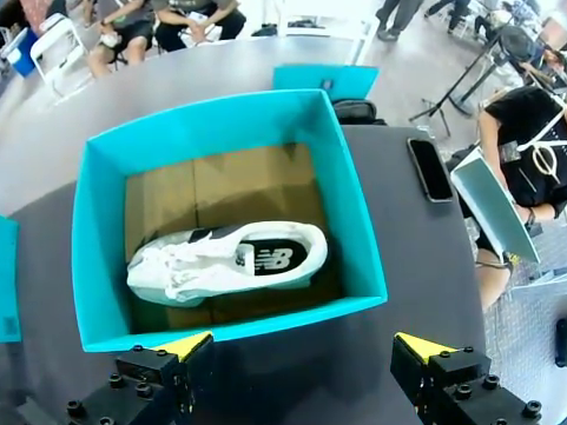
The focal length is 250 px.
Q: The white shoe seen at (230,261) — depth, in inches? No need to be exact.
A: 11 in.
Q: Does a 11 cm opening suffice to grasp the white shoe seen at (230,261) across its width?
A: Yes.
